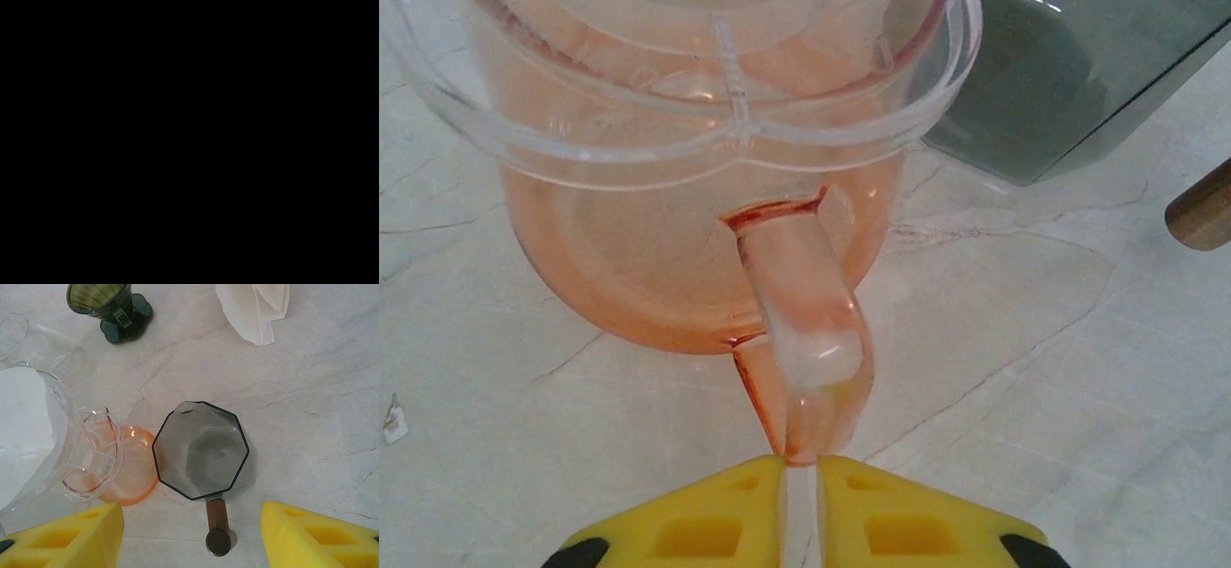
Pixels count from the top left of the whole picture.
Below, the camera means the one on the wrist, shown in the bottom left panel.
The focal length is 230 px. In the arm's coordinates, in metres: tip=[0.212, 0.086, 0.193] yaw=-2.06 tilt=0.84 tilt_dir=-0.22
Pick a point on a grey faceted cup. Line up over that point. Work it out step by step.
Grey faceted cup: at (201, 450)
Spot straight below the gripper: (228, 511)
Error right in the image ≈ -0.018 m
Error up in the image ≈ 0.051 m
Image right, in the arm's axes = (cos(yaw), sin(yaw)) = (cos(-2.06), sin(-2.06)) = (-0.470, -0.883)
Image up, in the arm's axes = (-sin(yaw), cos(yaw)) = (0.883, -0.470)
Move = error right · image right + error up · image up = -0.018 · (-0.470, -0.883) + 0.051 · (0.883, -0.470) = (0.053, -0.008) m
Target = tip + move = (0.212, 0.086) + (0.053, -0.008) = (0.265, 0.078) m
Distance to move = √(0.053² + (-0.008)²) = 0.054 m
Already lined up (within 0.02 m)? 0.054 ≥ 0.02, so no
